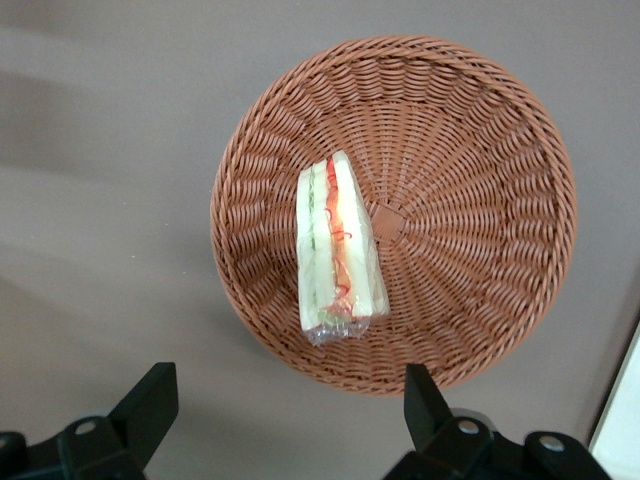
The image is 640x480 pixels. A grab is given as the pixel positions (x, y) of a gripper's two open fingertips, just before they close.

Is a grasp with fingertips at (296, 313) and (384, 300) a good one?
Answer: Yes

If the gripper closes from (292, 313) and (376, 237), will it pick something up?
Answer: No

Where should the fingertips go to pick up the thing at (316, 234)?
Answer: [[278, 280], [386, 255]]

